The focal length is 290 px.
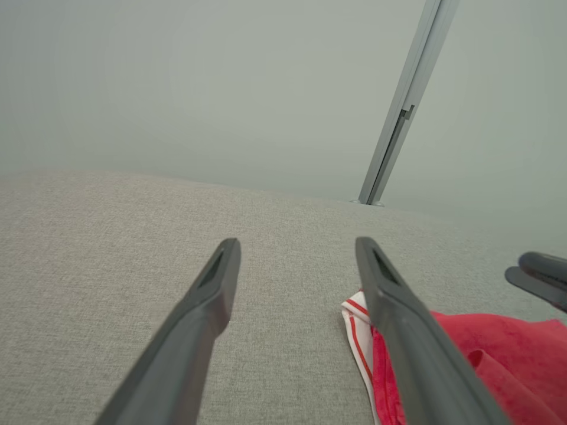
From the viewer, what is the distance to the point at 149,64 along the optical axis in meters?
0.596

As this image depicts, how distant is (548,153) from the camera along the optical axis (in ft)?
2.304

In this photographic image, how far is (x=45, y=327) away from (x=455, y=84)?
0.797 metres

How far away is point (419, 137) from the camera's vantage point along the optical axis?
70.2cm

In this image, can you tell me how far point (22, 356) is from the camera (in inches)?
7.63

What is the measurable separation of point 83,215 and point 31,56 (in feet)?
1.599

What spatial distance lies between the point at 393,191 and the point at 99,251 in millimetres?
695

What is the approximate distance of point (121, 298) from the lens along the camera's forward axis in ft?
0.788

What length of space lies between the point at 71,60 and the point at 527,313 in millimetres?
850

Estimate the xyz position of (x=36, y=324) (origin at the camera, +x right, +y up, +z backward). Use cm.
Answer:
(-17.4, -7.9, -21.3)

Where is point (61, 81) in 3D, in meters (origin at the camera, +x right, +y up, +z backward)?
(-0.457, 0.270, -0.607)

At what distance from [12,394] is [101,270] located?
0.105 m

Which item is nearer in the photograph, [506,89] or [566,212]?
[506,89]

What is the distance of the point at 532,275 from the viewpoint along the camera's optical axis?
13.3 centimetres

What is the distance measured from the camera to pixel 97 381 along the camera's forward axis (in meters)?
0.187

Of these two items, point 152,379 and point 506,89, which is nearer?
point 152,379

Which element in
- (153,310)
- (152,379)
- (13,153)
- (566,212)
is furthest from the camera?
(566,212)

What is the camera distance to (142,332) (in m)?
0.218

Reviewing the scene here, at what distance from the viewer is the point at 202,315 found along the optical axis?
0.075 m

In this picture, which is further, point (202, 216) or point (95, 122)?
point (95, 122)

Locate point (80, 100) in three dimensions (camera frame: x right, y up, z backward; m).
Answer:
(-0.429, 0.237, -0.630)

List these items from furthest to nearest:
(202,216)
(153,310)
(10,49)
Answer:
(10,49) → (202,216) → (153,310)

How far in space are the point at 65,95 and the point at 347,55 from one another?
1.962ft
